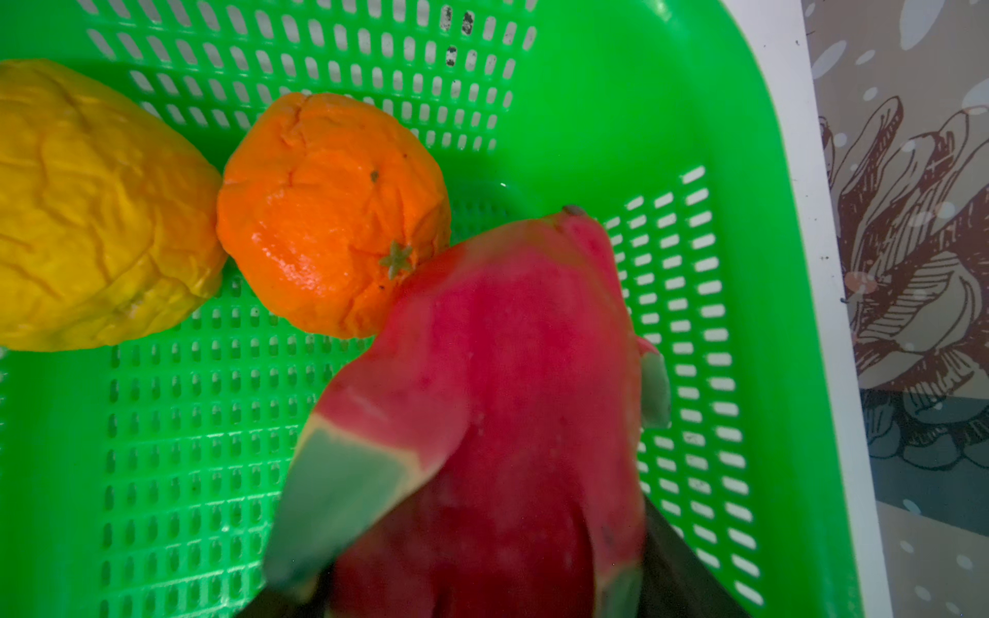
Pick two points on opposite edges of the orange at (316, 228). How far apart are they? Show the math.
True span ~ 6.1 cm
Edge pixels: (259, 299), (400, 124)
Span in pixels = sqrt((400 - 259)**2 + (299 - 124)**2) = 225 px
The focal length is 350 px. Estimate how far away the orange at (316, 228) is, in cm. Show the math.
Distance from the camera = focal length * true span / span in pixels = 350 * 6.1 / 225 = 9.5 cm
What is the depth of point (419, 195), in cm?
9.9
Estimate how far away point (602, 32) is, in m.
0.111
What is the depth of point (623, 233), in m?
0.144
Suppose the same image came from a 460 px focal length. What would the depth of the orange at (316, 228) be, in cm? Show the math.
Distance from the camera = focal length * true span / span in pixels = 460 * 6.1 / 225 = 12.5 cm
